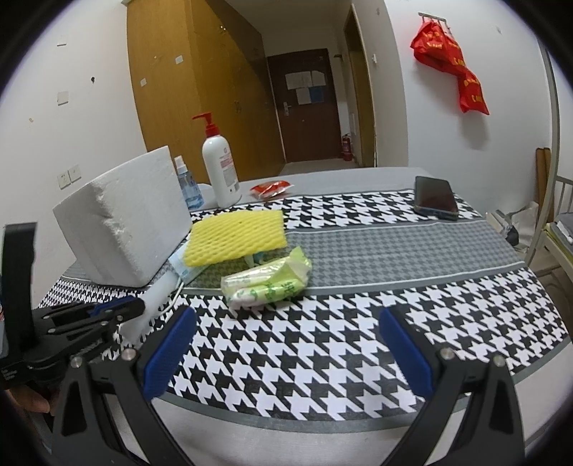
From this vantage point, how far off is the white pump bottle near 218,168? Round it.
About 38 cm
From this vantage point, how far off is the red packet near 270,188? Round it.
About 41 cm
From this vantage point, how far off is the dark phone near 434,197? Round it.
About 30 cm
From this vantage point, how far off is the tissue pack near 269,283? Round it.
About 19 cm
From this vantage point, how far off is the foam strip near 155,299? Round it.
About 21 cm
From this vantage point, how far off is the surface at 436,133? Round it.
About 96 cm
